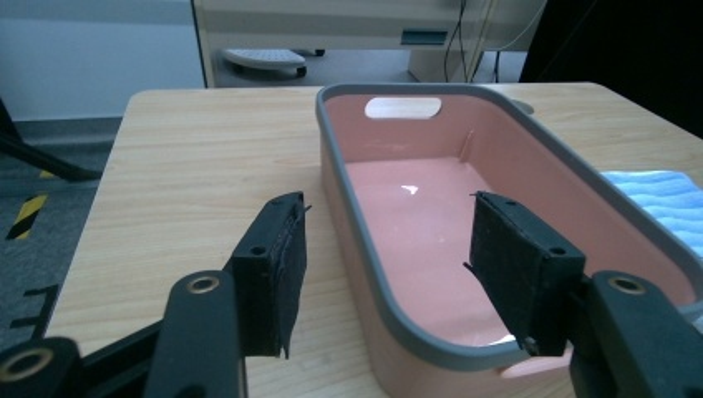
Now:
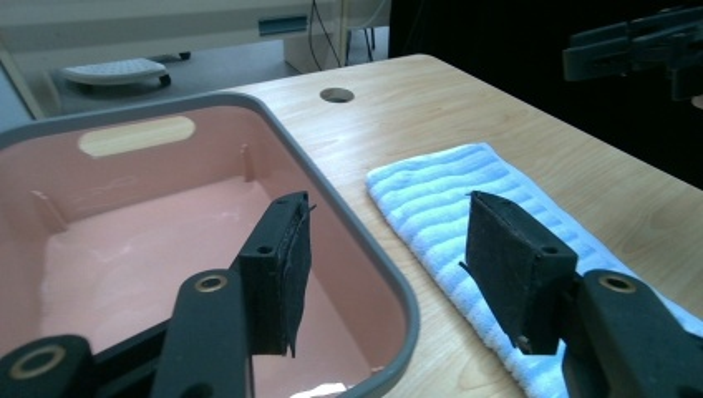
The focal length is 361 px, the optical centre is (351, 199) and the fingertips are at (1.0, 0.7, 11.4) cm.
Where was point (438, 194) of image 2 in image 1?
[642, 208]
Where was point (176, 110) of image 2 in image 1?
[434, 92]
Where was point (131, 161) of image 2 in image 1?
[389, 126]
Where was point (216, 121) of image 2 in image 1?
[459, 108]
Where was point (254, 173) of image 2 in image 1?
[468, 156]
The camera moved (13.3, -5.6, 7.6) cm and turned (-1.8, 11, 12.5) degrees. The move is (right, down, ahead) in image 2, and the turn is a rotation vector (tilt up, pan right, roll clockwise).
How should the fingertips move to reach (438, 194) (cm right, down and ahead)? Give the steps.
Same point in image 1: (642, 208)
Lens distortion: small
With the camera's turn undone = (642, 208) rotated by (1.8, -11, -12.5) degrees = (537, 147)
Disparity in x = 537 - 438 = 99 px
Pixels from centre = 537 - 351 = 186 px
Depth = (focal length · move right - pixels from centre · move ahead) / disparity = (361 · 13.3 - 186 · 7.6) / 99 = (4801.3 - 1413.6) / 99 = 3387.7 / 99 = 34.2 cm
Right of the camera = (x - centre x) · depth / focal length = (438 - 351) · 34.2 / 361 = 8.2 cm
Down from the camera = (y - centre y) · depth / focal length = (194 - 199) · 34.2 / 361 = -0.5 cm
From the fingertips = (right, down, depth) - fingertips = (8.2, -0.5, 34.2) - (1.0, 0.7, 11.4) = (7.2, -1.2, 22.8) cm
Between the fingers? no
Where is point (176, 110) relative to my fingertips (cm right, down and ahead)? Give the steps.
Same point in image 1: (434, 92)
Lens distortion: small
With the camera's turn undone = (434, 92) rotated by (1.8, -11, -12.5) degrees = (338, 74)
Disparity in x = 338 - 176 = 162 px
Pixels from centre = 338 - 351 = -13 px
Depth = (focal length · move right - pixels from centre · move ahead) / disparity = (361 · 13.3 - (-13) · 7.6) / 162 = (4801.3 - (-98.8)) / 162 = 4900.1 / 162 = 30.2 cm
Right of the camera ≈ -14.8 cm
Down from the camera ≈ -7.5 cm
From the fingertips = (right, down, depth) - fingertips = (-14.8, -7.5, 30.2) - (1.0, 0.7, 11.4) = (-15.8, -8.2, 18.8) cm
Between the fingers? no
